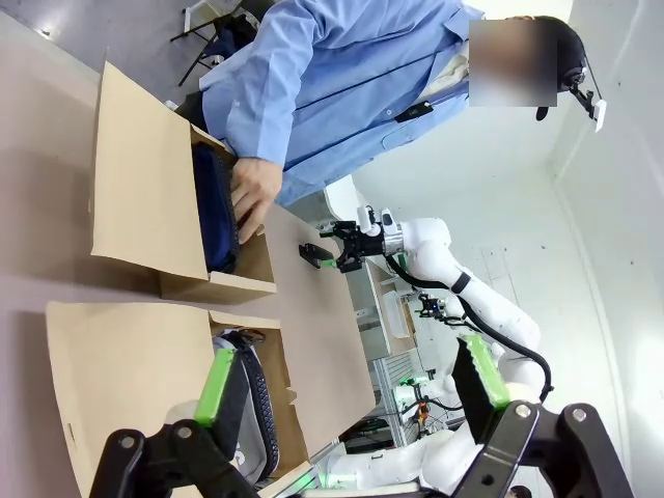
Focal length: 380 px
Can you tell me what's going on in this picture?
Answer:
A person in a blue shirt reaches into one of two open boxes on a table, with white robot arms nearby and black and green gripper fingers in the foreground.
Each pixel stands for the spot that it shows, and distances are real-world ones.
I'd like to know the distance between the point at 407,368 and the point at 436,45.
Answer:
about 1863 millimetres
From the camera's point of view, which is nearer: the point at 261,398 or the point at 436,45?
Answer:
the point at 261,398
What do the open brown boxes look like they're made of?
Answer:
cardboard
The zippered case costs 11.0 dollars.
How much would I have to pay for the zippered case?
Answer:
11.0 dollars
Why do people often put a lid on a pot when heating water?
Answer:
A lid traps heat and steam, so the water boils faster.
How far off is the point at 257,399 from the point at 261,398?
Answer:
about 6 millimetres
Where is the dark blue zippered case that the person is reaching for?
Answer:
inside an open box
